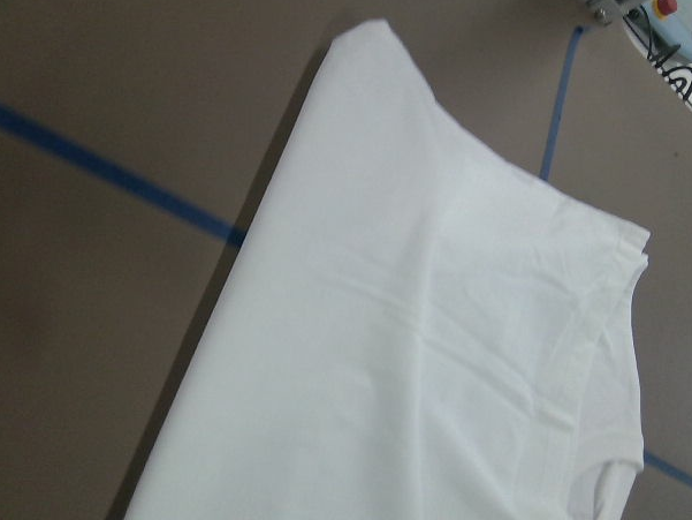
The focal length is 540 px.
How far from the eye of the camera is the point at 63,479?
0.213 meters

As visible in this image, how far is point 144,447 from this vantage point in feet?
0.756

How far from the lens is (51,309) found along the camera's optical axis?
212mm

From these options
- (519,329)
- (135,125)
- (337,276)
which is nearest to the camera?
(135,125)

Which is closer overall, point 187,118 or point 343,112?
point 187,118

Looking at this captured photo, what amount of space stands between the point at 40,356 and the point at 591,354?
1.198 feet

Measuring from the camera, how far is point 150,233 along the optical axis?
0.766 feet

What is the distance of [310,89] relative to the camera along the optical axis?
0.918 ft

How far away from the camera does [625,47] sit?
45.6cm

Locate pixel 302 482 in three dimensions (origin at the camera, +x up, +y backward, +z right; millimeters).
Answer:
(-111, -267, -22)

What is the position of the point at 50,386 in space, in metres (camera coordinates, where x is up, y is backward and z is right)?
(-0.050, -0.211, -0.117)

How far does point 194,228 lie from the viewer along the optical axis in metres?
0.244

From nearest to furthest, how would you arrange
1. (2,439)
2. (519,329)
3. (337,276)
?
(2,439), (337,276), (519,329)

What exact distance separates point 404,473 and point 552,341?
0.157 meters

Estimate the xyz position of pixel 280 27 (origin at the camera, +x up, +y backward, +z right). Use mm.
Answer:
(118, -272, -33)

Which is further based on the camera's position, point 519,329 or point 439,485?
point 519,329

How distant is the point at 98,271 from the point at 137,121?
67 mm

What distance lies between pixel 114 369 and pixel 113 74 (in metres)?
0.125

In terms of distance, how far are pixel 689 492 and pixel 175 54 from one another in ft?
1.816

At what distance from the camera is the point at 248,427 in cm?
25.3

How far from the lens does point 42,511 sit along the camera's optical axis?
20.9 centimetres

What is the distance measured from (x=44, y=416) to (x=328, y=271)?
0.465 ft

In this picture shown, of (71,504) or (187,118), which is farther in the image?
(187,118)
